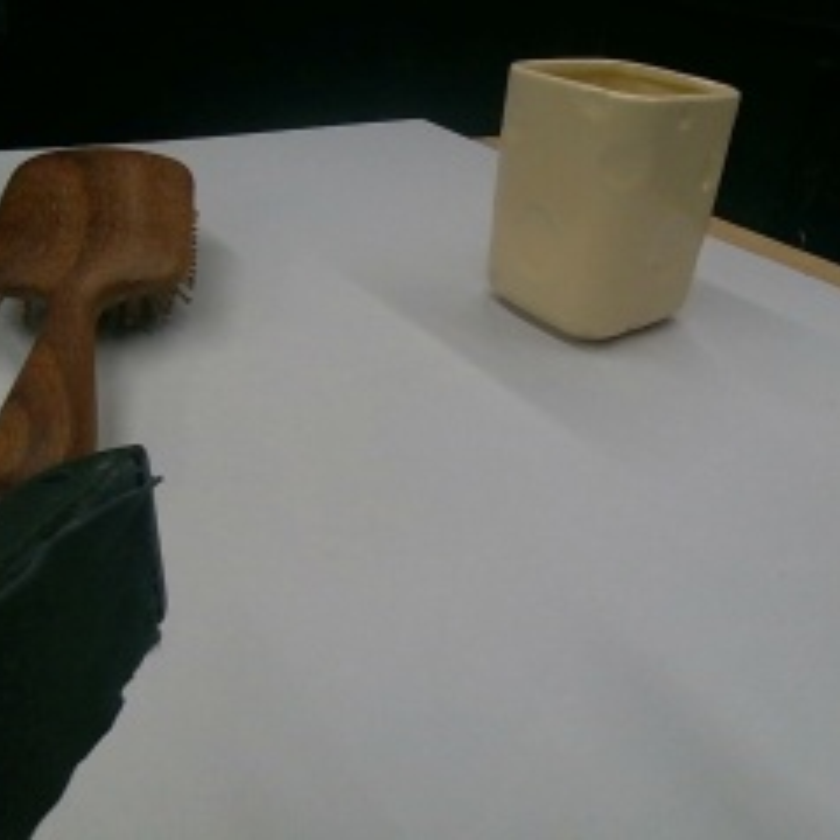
If a vertical line swept across the image from left to right, which would it hit last: the brush handle at (47, 428) or the cup at (617, 127)?
(A) the brush handle (B) the cup
Answer:
(B)
To check whether a tray fits between them, you run a ruler from the cup at (617, 127) toward the brush handle at (47, 428). Which way in the picture does it point, left or right?
(A) right (B) left
Answer:
(B)
